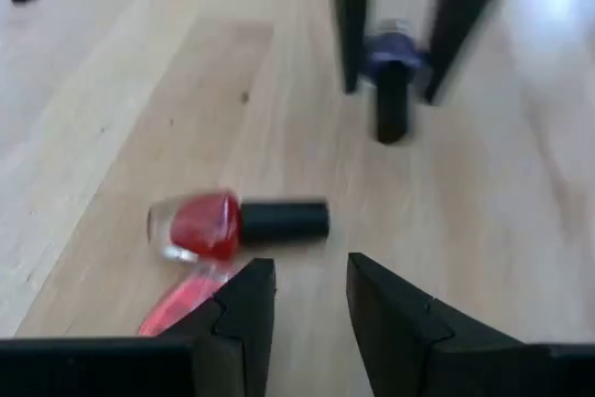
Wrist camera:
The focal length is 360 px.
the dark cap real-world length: 3 cm
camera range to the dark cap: 13 cm
